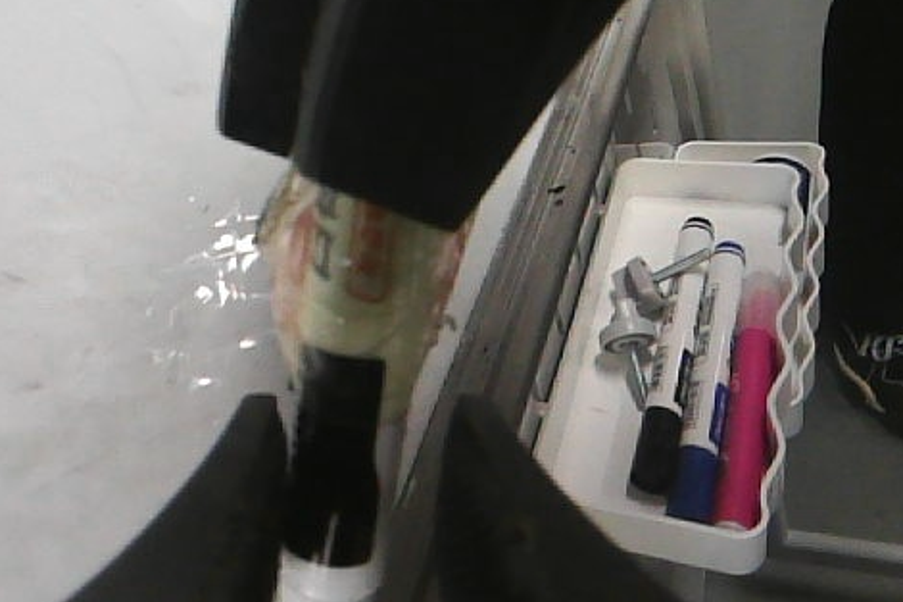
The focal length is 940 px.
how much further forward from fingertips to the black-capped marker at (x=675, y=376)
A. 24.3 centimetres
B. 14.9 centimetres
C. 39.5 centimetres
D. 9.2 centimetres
A
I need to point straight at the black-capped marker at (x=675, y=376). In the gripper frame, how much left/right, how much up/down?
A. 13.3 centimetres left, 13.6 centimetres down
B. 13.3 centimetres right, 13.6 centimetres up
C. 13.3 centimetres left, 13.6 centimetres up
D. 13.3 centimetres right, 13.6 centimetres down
D
